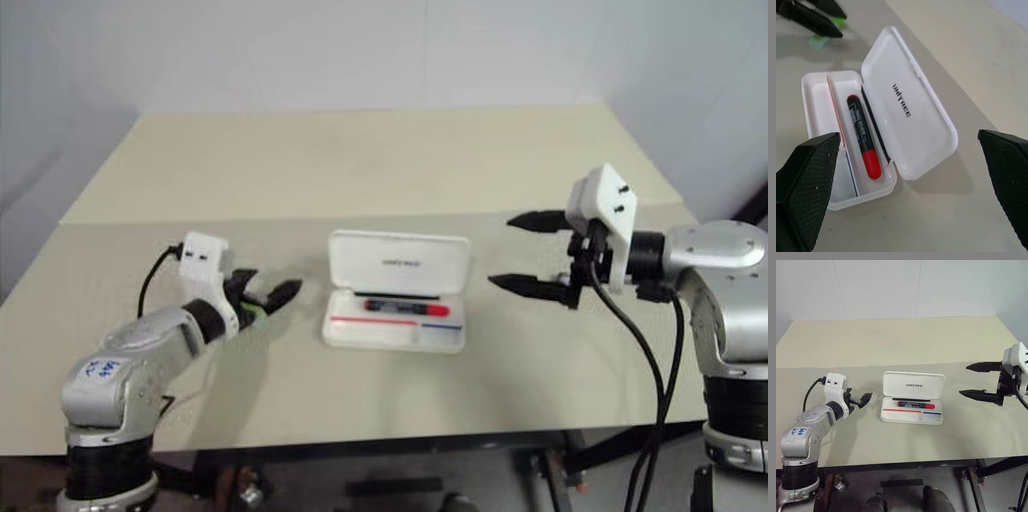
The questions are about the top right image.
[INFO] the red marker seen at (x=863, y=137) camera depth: 251mm
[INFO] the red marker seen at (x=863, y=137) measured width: 17mm
